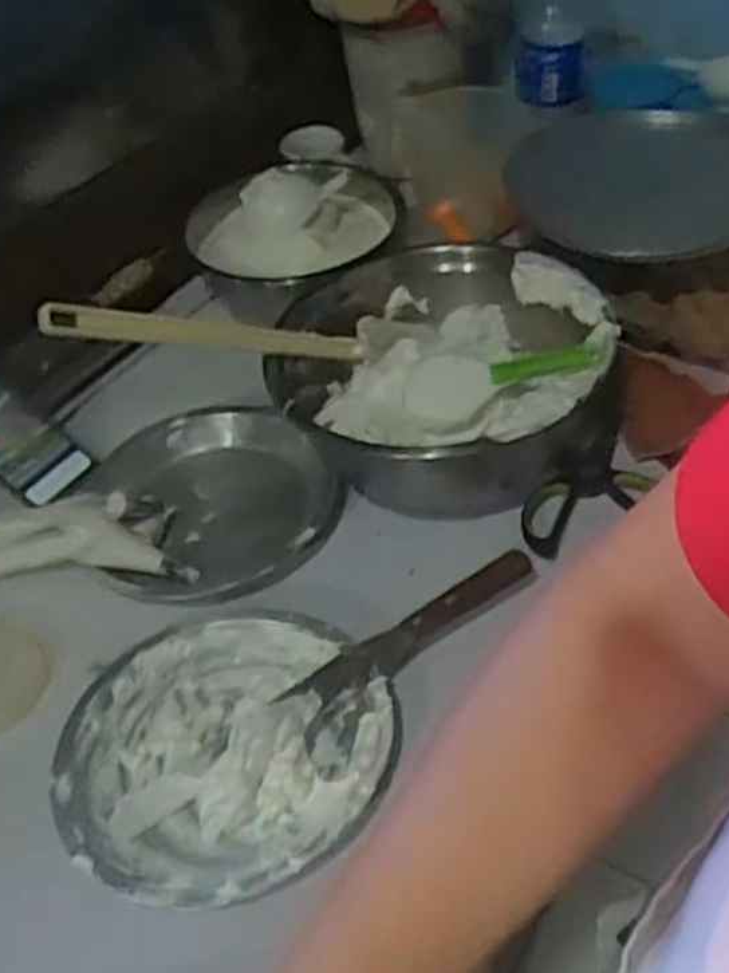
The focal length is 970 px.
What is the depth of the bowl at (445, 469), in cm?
90.4
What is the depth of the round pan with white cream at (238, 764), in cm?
71.4
